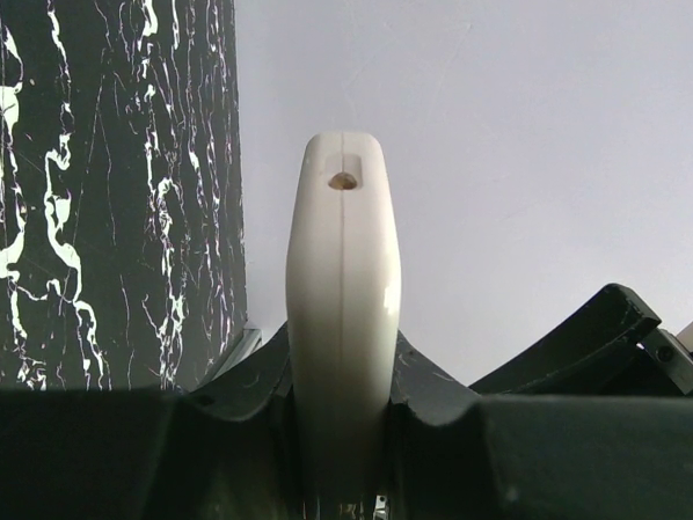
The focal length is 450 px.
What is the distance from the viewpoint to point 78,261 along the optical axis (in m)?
0.274

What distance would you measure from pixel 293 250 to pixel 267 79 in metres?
0.672

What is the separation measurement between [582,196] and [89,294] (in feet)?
2.224

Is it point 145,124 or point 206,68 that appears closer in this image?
point 145,124

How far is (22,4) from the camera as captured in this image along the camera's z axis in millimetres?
227

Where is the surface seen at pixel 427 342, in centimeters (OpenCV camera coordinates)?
(13.4, 13.7, 75.6)

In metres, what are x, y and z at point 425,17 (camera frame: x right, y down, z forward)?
(0.116, -0.353, 0.654)

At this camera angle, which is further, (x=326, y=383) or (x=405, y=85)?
(x=405, y=85)

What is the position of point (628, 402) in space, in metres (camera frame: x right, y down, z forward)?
(0.022, 0.011, 0.035)

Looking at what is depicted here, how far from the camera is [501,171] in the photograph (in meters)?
0.693

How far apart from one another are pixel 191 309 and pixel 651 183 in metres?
0.683

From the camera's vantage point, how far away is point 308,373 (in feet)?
0.241

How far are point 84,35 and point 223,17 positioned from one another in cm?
31.7

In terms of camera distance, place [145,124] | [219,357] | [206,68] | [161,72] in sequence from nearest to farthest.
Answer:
1. [145,124]
2. [161,72]
3. [206,68]
4. [219,357]

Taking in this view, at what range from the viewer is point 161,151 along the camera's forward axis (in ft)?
1.270

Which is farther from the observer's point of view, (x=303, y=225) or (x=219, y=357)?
(x=219, y=357)

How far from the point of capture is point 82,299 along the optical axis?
0.912ft

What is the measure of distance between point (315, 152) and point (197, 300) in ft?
1.378

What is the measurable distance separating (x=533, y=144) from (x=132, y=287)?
595mm

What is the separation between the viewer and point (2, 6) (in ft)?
0.703

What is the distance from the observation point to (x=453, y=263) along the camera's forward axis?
0.726m

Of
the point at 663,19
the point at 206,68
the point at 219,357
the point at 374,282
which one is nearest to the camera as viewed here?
the point at 374,282

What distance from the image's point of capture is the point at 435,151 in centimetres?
69.1
